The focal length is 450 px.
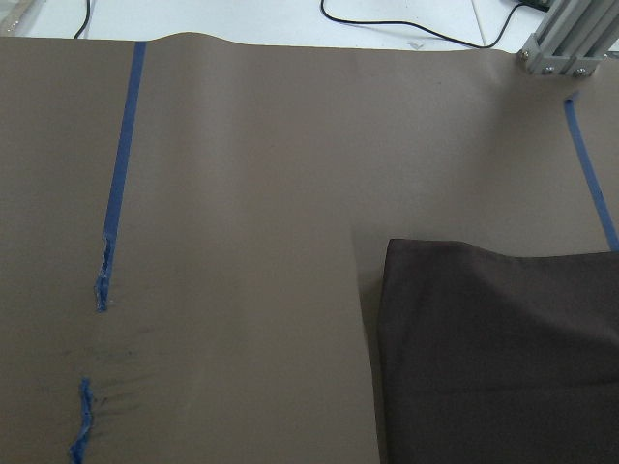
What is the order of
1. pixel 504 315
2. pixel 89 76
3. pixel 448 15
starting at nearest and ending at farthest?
pixel 504 315 < pixel 89 76 < pixel 448 15

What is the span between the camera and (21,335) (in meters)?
0.298

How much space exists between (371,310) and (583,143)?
26.2cm

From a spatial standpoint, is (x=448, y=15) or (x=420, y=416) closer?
(x=420, y=416)

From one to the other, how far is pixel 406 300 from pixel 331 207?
9.3 centimetres

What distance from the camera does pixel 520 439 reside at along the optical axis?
296 mm

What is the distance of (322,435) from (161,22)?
0.528 metres

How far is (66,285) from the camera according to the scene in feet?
1.034

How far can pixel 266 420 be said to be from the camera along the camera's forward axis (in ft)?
0.951

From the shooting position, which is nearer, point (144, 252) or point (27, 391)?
point (27, 391)

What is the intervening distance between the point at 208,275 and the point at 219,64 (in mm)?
206

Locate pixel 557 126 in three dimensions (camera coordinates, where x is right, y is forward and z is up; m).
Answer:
(0.230, 0.417, 0.101)

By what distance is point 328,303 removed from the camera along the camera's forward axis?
12.87 inches

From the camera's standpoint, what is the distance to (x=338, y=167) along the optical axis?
0.377 m

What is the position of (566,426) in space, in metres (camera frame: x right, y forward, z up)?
(0.173, 0.302, -0.130)

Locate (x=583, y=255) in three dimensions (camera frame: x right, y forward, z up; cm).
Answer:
(22.1, 36.2, -1.7)

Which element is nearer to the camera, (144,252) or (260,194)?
(144,252)

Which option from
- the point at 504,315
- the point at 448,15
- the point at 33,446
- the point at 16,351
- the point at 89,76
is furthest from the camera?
the point at 448,15

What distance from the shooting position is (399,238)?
13.94 inches

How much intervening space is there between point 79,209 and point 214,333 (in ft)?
0.468

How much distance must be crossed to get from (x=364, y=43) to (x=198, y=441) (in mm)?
505

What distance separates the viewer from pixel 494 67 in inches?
17.30

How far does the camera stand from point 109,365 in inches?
11.63
